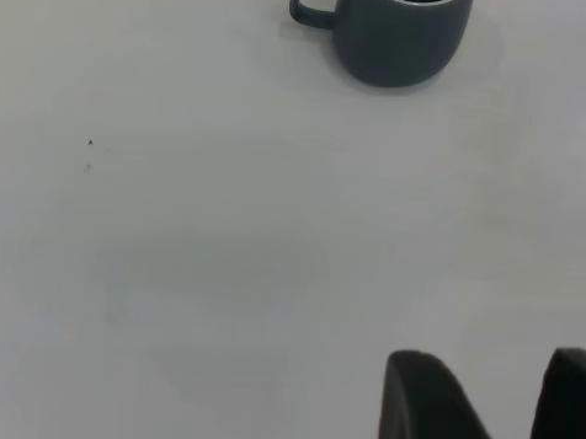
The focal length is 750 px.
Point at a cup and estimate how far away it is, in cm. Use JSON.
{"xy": [401, 27], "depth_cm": 51.1}
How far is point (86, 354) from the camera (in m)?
0.490
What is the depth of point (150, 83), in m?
0.580
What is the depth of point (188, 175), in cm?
54.5
